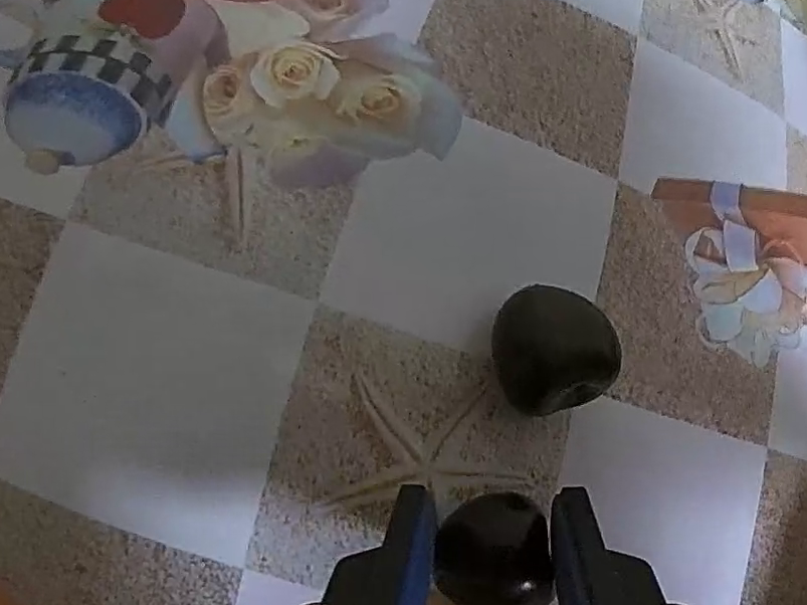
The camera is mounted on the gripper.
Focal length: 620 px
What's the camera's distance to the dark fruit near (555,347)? Close to 13.1 centimeters.
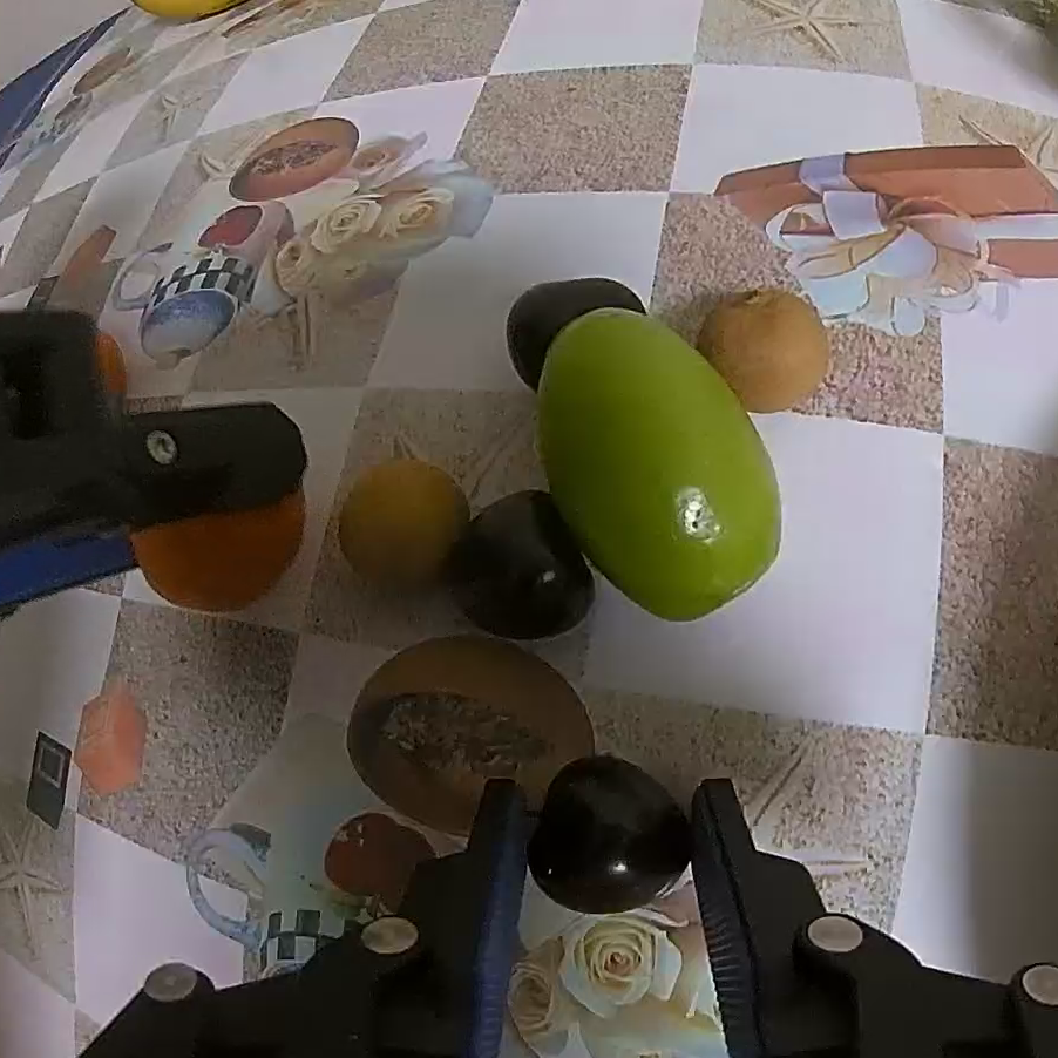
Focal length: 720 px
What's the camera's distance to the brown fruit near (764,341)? Close to 12.5 centimeters.
